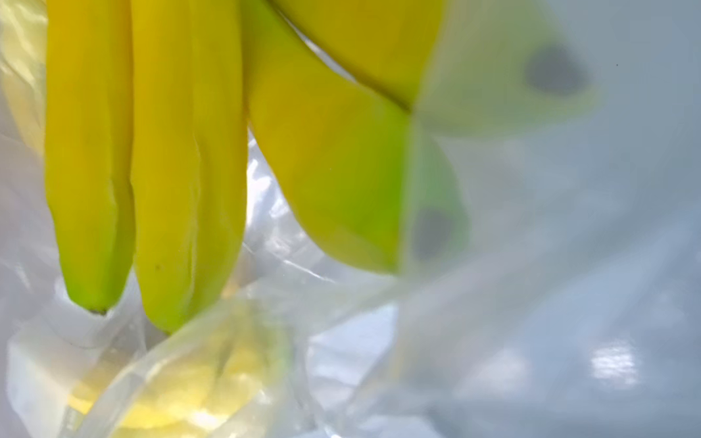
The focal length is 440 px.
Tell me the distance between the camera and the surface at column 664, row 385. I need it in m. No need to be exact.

The camera's distance to the surface at column 664, row 385 comes out to 0.29 m.

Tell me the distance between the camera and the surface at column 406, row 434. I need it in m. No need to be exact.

The camera's distance to the surface at column 406, row 434 comes out to 0.31 m.

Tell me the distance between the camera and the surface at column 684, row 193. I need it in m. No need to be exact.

The camera's distance to the surface at column 684, row 193 comes out to 0.27 m.

